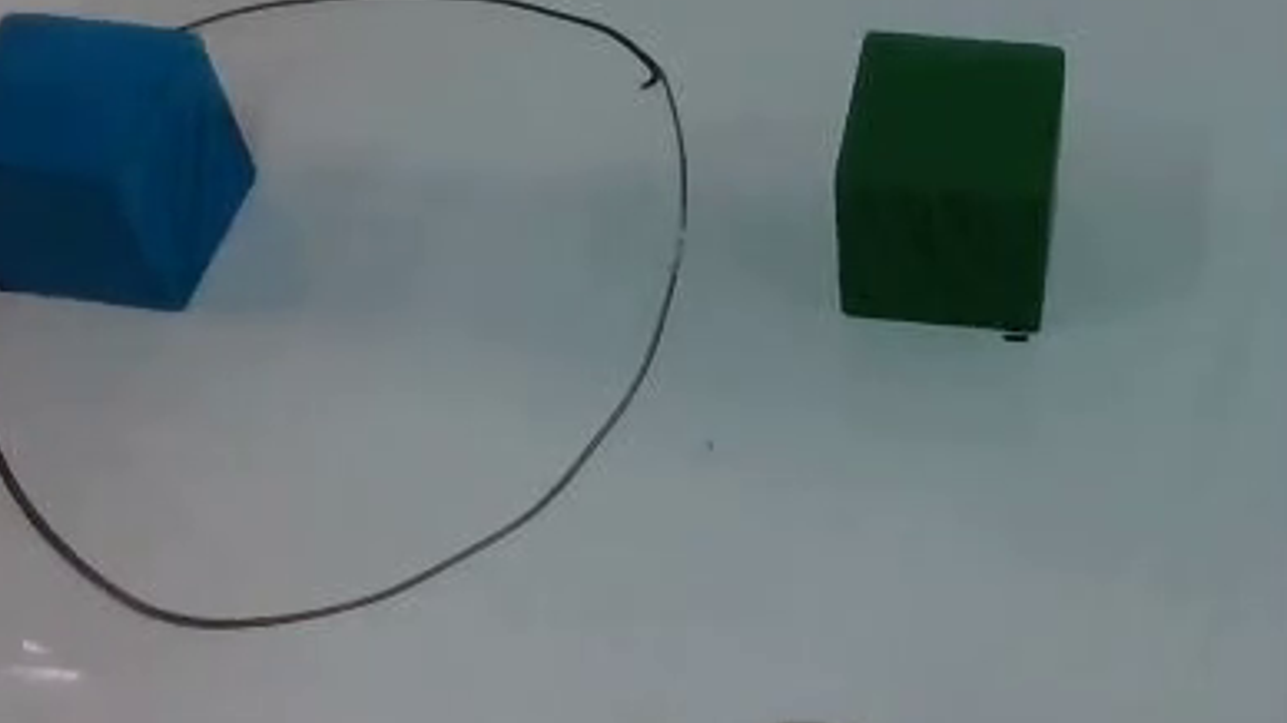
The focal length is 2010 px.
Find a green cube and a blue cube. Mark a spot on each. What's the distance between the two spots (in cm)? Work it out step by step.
Green cube: pixel (947, 180), depth ~ 45.0 cm
Blue cube: pixel (101, 157), depth ~ 45.5 cm
Offset across the image ~ 18.9 cm
Depth offset = 45.5 - 45.0 = 0.5 cm
Distance = sqrt(offset across the image**2 + depth offset**2) = sqrt(18.9**2 + 0.5**2) = 18.9 cm
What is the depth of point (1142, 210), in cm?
51.2
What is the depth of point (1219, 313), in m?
0.489
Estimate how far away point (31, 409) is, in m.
0.475
